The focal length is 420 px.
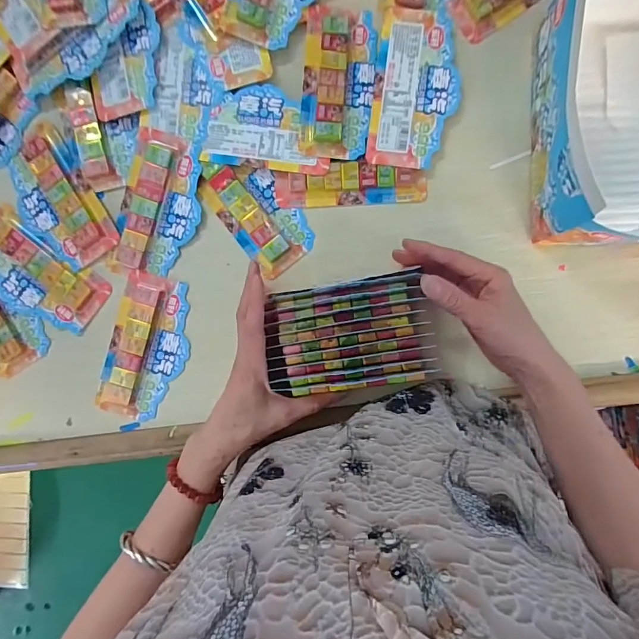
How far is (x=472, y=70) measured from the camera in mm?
396

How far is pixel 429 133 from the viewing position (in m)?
0.39

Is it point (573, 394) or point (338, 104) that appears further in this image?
point (338, 104)

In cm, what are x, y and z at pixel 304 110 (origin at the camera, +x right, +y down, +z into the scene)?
(-1.4, -20.0, 39.9)

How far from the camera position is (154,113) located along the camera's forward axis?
40.4 centimetres

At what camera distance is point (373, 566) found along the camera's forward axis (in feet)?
0.62

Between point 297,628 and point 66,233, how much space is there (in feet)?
1.34

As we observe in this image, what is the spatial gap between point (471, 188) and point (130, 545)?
1.423ft

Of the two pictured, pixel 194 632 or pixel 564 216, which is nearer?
pixel 194 632

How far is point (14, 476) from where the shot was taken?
113.4cm

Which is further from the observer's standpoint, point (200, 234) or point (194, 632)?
point (200, 234)

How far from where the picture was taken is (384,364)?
375 mm

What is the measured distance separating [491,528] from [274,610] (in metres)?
0.12

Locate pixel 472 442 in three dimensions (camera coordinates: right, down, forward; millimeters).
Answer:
(119, 96, 322)

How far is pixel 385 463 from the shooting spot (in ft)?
0.90

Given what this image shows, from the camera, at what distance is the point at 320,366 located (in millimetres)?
377

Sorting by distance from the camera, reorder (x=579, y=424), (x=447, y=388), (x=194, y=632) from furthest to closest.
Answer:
1. (x=447, y=388)
2. (x=579, y=424)
3. (x=194, y=632)

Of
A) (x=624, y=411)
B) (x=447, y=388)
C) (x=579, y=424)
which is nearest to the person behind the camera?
(x=579, y=424)

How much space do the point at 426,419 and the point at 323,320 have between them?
4.79 inches

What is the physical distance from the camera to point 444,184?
40.4 cm

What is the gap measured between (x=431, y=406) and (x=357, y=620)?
201 millimetres

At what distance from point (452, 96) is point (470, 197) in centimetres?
9.4

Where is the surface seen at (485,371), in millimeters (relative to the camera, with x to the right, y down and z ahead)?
(162, 51, 405)
